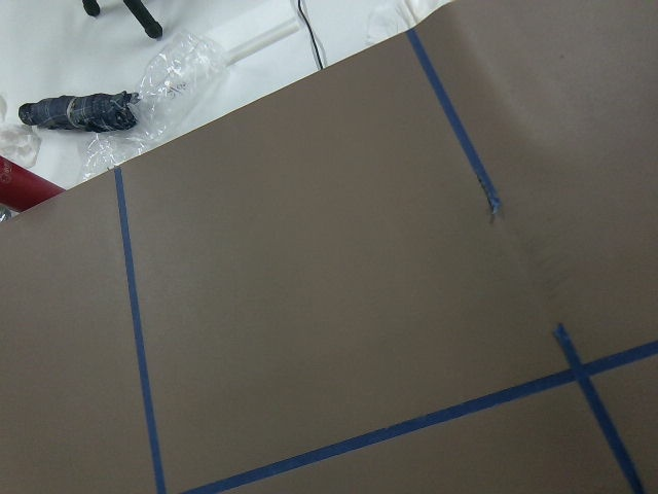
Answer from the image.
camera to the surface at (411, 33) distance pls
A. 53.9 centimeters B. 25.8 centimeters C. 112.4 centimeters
A

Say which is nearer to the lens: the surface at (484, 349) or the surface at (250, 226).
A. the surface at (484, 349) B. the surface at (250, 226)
A

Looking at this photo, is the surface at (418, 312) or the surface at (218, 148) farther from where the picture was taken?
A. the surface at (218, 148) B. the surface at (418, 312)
A

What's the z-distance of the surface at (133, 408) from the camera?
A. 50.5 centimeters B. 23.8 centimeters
A

